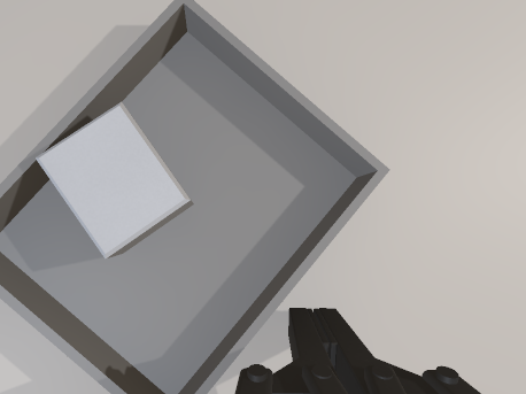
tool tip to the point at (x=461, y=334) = 6 centimetres.
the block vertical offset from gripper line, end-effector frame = 5 centimetres up.
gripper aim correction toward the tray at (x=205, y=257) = 4 centimetres left, 2 centimetres up.
